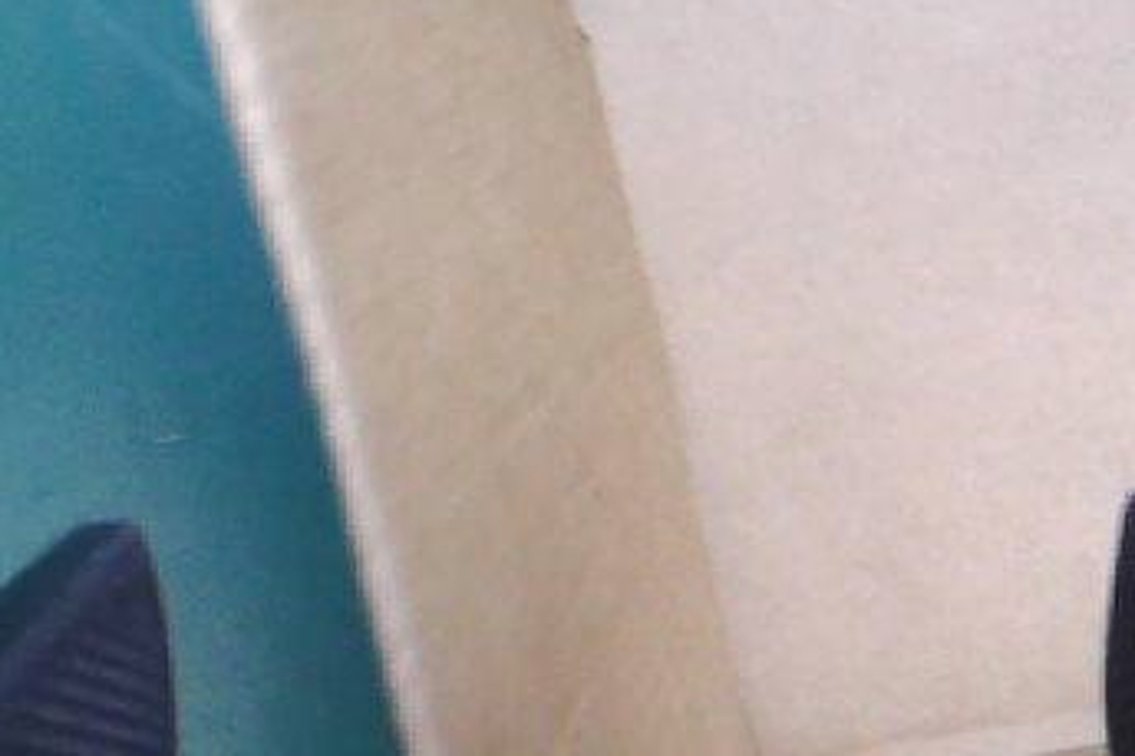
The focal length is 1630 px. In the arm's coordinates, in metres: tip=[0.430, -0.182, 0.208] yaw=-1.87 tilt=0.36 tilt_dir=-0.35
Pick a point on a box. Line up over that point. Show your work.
Box: at (922, 24)
Spot straight below the gripper: (614, 400)
Error right in the image ~ 0.048 m
Error up in the image ~ 0.057 m
Image right, in the arm's axes = (cos(yaw), sin(yaw)) = (cos(-1.87), sin(-1.87)) = (-0.295, -0.956)
Image up, in the arm's axes = (-sin(yaw), cos(yaw)) = (0.956, -0.295)
Move = error right * image right + error up * image up = 0.048 * (-0.295, -0.956) + 0.057 * (0.956, -0.295) = (0.040, -0.063) m
Goal = tip + move = (0.430, -0.182) + (0.040, -0.063) = (0.470, -0.245) m
Distance to move = sqrt(0.040**2 + (-0.063)**2) = 0.075 m
Lined up already (within 0.02 m)? 0.075 >= 0.02, so no
